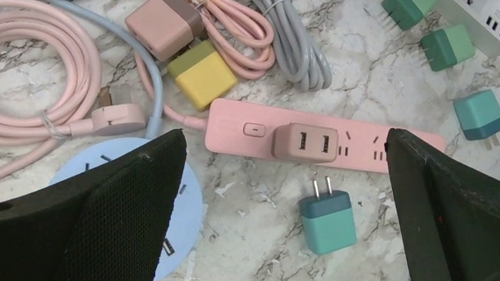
From the camera's view, which side of the gripper, right or left, is the same side the pink power strip at (x=242, y=122) is on?
a. left
b. right
a
Would the white power strip at (x=469, y=5) appear on the right or left if this photo were shown unmirrored?
a. left
b. right
b
To set a block down between the white power strip at (x=469, y=5) and the pink power strip at (x=242, y=122) in the image, which side of the pink power strip at (x=242, y=122) should it go on, right or left?
a. left
b. right
b
If the image is revealed gradually from the bottom up, which of the pink power strip at (x=242, y=122) or the white power strip at (x=469, y=5) appears last?
a. the white power strip
b. the pink power strip
a
